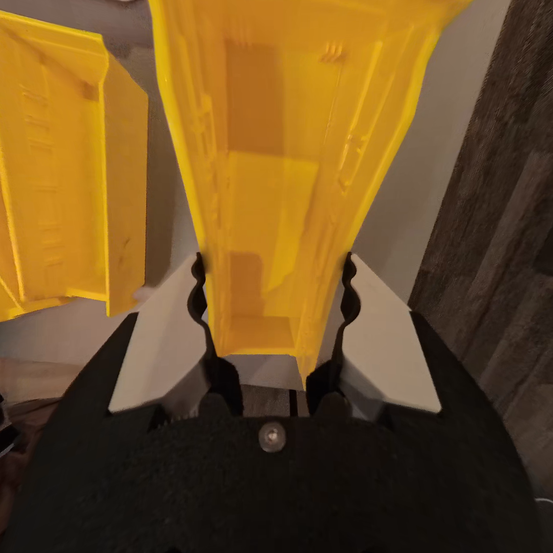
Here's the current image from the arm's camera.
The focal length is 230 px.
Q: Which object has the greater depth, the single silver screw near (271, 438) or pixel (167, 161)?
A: pixel (167, 161)
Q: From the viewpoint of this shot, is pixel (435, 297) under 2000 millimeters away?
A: Yes.
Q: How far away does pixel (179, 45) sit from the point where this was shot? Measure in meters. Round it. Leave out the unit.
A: 0.09
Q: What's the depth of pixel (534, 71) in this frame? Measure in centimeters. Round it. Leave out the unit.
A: 79
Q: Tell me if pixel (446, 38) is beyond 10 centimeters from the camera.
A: Yes.
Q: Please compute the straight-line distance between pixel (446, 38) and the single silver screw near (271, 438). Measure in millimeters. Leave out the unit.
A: 441
